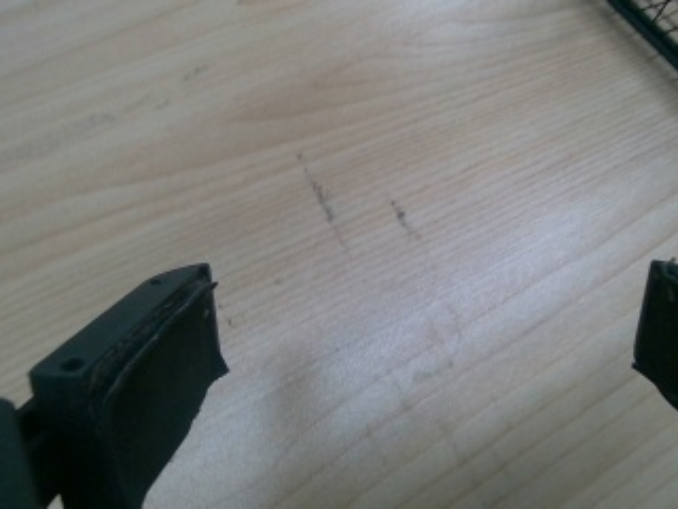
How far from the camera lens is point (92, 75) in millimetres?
193

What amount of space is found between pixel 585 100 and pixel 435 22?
0.07 metres

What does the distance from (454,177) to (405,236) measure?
28 millimetres

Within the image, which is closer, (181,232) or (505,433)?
(505,433)

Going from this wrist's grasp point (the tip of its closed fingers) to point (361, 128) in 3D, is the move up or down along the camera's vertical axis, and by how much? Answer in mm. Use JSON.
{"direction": "up", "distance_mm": 54}

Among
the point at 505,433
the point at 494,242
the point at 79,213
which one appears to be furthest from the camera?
the point at 79,213

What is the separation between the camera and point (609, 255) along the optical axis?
0.462 ft

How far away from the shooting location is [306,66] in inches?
7.18

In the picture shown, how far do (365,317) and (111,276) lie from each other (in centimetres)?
8.5

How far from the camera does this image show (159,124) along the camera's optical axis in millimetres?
180

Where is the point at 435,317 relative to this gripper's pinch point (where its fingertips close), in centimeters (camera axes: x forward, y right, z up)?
(2.9, 1.1, -1.2)

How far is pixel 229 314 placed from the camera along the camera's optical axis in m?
0.15

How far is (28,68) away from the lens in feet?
0.65

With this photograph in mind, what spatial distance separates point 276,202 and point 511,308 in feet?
0.28

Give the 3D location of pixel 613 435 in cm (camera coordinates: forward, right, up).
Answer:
(12.3, 7.7, -5.1)

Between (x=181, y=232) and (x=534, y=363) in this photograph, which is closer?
(x=534, y=363)

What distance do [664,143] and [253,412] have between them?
16.5 cm

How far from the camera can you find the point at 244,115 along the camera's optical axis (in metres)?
0.18

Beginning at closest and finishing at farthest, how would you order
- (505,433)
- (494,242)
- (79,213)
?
(505,433), (494,242), (79,213)

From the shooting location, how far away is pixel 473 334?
0.14 meters

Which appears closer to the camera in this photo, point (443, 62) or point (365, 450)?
point (365, 450)

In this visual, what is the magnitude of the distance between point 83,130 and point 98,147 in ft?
0.04

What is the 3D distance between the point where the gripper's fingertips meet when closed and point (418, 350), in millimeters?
34

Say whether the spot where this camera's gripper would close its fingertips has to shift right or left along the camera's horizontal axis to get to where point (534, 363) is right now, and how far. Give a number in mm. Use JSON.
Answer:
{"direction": "right", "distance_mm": 39}

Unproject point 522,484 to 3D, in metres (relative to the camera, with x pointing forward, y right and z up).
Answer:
(0.121, 0.050, -0.063)

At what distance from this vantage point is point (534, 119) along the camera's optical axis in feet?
0.53

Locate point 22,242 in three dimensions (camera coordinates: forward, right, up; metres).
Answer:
(0.167, -0.109, 0.004)
